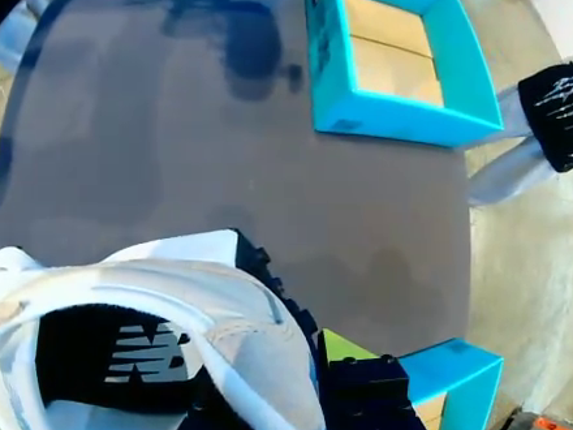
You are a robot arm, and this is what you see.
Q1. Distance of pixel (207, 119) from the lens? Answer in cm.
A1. The depth is 38.9 cm.

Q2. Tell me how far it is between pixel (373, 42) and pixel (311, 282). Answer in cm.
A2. Best guess: 47.4 cm.

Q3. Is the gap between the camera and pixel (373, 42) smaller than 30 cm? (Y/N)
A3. N.

